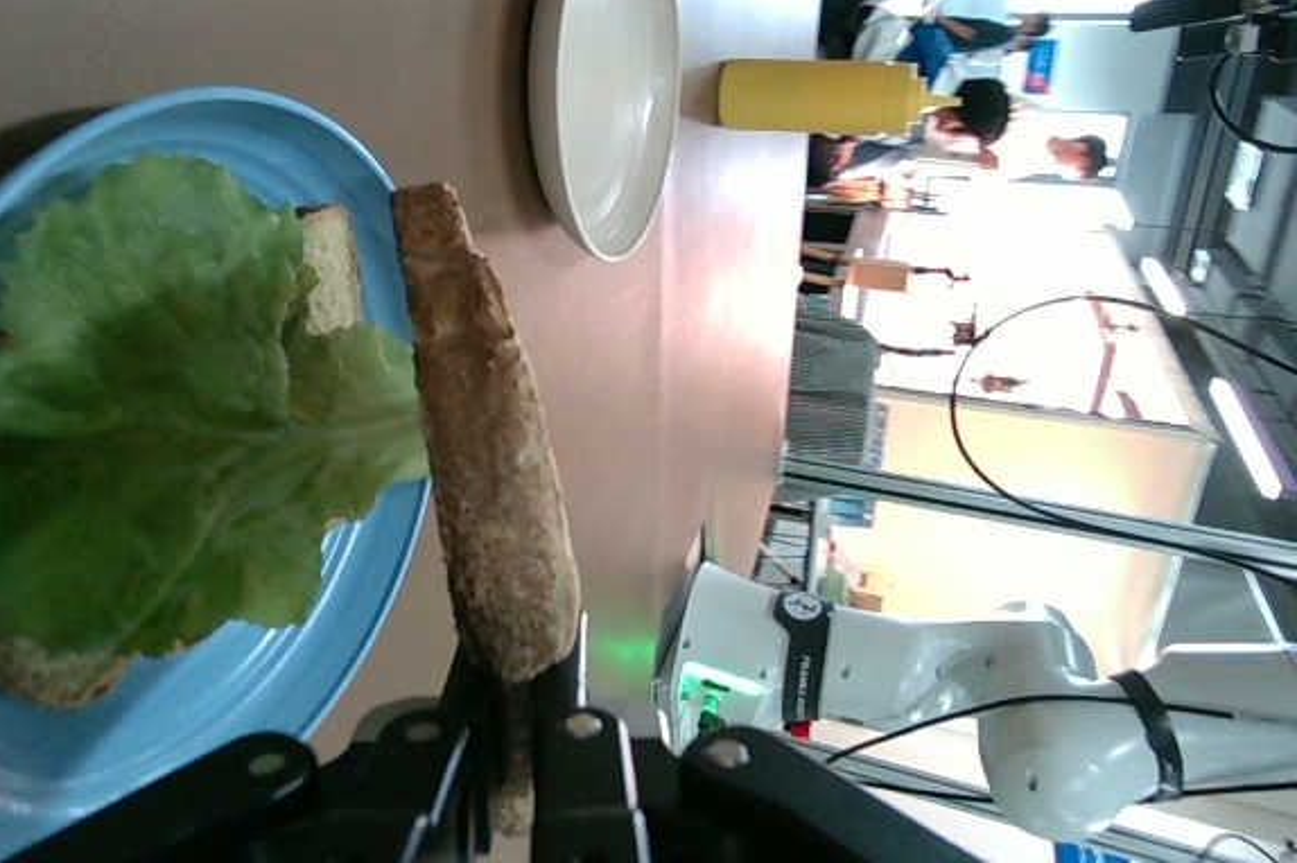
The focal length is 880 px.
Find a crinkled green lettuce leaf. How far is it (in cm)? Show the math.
Pixel: (168, 401)
Endpoints: (113, 166), (223, 625)
Span in the image = √((223 - 113)² + (625 - 166)²) = 472 px
Actual span ≈ 11.9 cm
Distance from the camera = focal length · actual span / span in the image = 880 · 11.9 / 472 = 22.2 cm
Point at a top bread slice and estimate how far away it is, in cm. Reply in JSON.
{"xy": [491, 475], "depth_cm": 12.7}
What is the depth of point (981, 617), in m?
0.88
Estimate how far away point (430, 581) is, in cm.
40.6
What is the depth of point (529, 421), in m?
0.13
